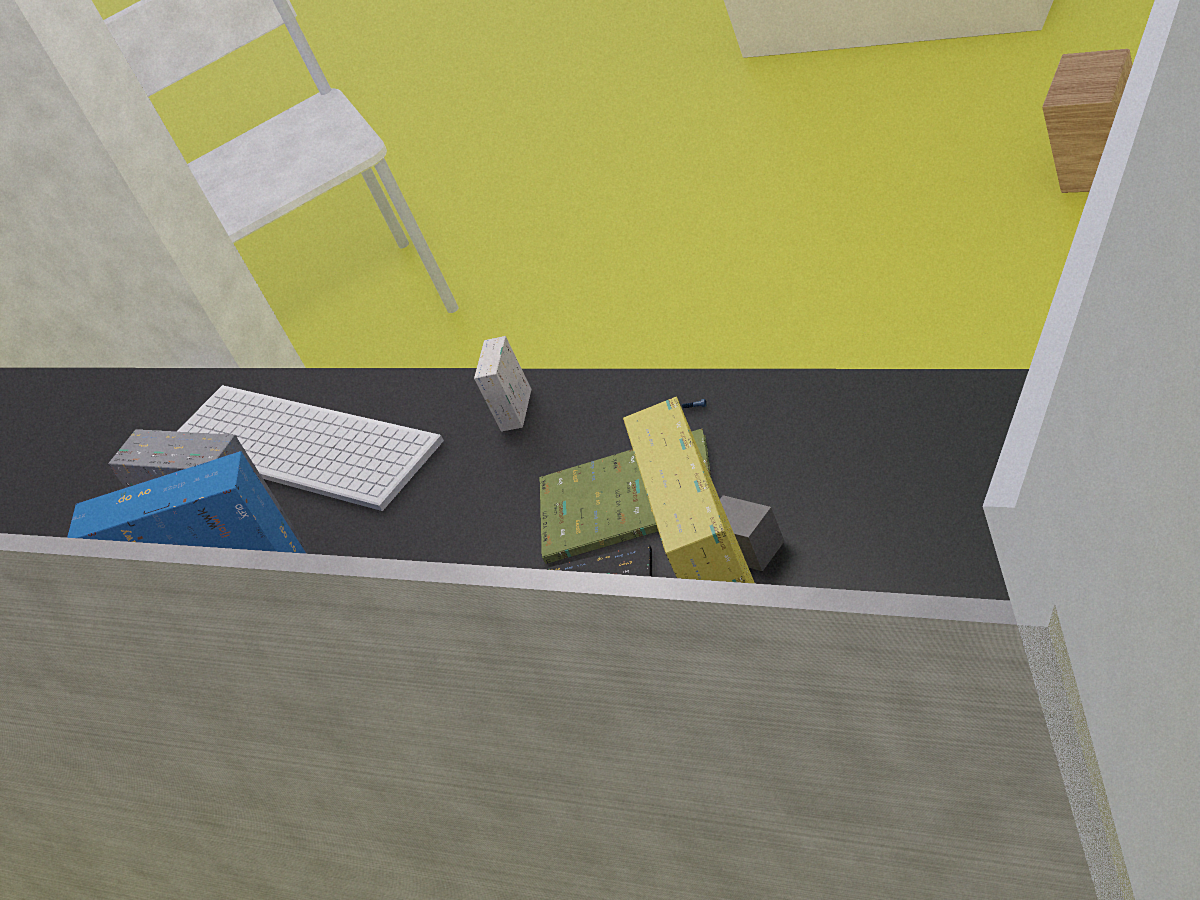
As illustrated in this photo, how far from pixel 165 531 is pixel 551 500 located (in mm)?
464

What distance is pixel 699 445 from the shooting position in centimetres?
211.9

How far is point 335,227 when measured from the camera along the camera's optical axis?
4.738 meters

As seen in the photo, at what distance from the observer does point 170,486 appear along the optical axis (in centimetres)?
191.2

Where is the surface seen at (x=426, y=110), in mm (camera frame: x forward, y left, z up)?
(5052, 484, 947)

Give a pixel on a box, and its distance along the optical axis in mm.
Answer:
[503,383], 2243 mm

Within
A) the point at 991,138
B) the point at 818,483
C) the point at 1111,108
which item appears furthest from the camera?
the point at 991,138

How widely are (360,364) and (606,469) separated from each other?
2158mm

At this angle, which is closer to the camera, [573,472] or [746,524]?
[746,524]

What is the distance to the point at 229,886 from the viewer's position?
2.011 metres

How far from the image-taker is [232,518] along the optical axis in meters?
1.895

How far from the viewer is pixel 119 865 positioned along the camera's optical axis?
6.870 feet

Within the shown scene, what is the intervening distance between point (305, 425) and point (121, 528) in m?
0.548

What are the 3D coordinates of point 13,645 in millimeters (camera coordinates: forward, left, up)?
(1778, 576, -192)

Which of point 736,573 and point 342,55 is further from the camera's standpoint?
point 342,55

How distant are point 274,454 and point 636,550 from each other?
60.9 cm

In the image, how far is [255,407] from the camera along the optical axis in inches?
98.46

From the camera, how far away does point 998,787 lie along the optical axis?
1311mm
